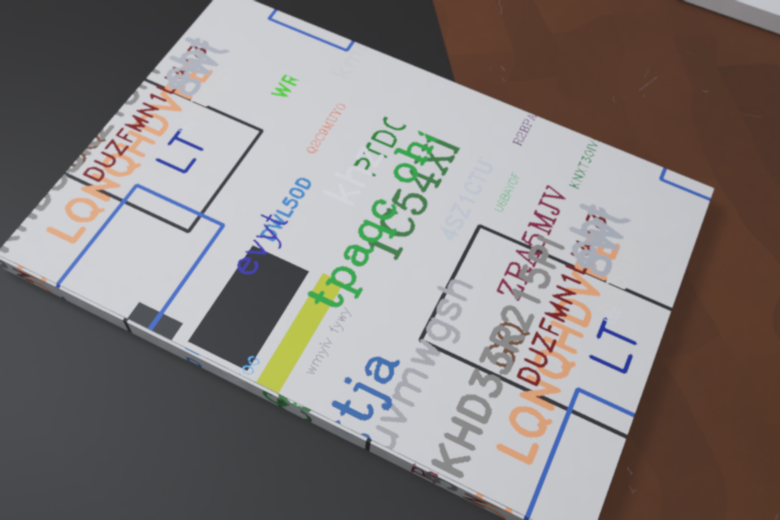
Compared with point (36, 498), is point (257, 216) closer to the camera?
1. No
2. Yes
Answer: 1.
Compared with point (357, 90), is point (492, 379) closer to the camera?
1. No
2. Yes
Answer: 2.
How far is point (86, 212) from me, looking through this camera?
1. 204 millimeters
2. 329 millimeters
Answer: 2.
In this picture, how far from the camera is point (407, 405)?
1. 1374 millimeters
2. 2954 millimeters
3. 298 millimeters
4. 640 millimeters
Answer: 3.
How far is point (257, 216) to point (357, 90)?
1. 77 millimeters
2. 51 millimeters
Answer: 1.
Estimate the distance from the camera to point (380, 264).
1. 217 millimeters
2. 325 millimeters
Answer: 2.
